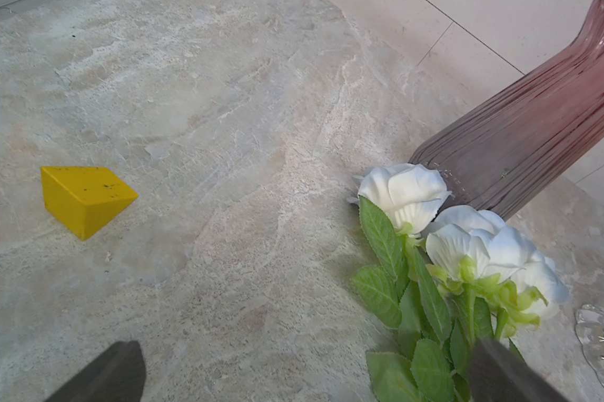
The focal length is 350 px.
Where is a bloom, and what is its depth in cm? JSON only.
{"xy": [408, 190], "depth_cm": 26.9}
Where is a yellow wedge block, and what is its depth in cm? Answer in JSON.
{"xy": [88, 196], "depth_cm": 18.1}
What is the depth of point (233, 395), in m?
0.189
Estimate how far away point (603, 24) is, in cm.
23.3
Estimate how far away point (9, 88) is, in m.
0.232
